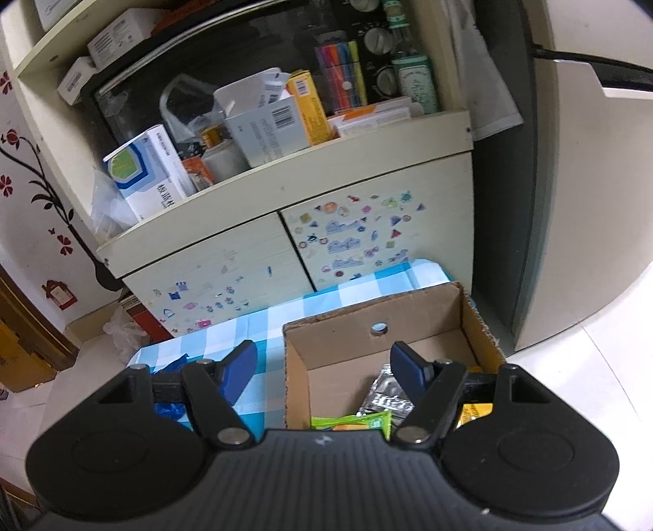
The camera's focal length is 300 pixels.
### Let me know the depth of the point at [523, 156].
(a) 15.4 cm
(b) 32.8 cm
(b) 32.8 cm

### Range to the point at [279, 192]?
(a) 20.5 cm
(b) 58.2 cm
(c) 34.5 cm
(c) 34.5 cm

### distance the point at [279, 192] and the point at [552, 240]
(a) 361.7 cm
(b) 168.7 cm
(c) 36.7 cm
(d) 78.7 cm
(c) 36.7 cm

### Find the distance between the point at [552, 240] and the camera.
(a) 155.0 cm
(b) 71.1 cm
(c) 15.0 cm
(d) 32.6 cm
(d) 32.6 cm

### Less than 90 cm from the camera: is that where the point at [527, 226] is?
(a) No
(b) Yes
(b) Yes

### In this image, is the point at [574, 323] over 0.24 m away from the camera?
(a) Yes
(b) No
(a) Yes

